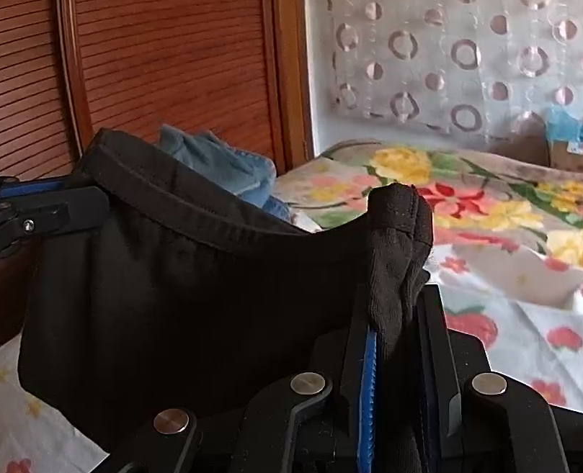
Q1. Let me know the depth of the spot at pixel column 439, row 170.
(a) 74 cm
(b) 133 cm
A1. (b)

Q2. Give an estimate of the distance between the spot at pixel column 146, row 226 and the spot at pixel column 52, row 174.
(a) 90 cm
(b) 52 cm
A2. (a)

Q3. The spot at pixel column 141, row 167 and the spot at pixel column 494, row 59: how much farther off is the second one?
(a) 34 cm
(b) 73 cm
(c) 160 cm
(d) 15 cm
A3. (c)

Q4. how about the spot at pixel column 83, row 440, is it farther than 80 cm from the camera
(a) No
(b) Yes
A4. (a)

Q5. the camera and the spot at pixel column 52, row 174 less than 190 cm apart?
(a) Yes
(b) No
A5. (a)

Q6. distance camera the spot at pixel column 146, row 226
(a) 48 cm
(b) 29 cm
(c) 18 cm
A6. (c)

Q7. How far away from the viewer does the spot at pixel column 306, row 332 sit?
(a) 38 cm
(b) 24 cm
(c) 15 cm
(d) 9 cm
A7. (c)

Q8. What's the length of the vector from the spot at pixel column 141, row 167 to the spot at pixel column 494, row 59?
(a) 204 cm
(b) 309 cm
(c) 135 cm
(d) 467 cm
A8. (a)

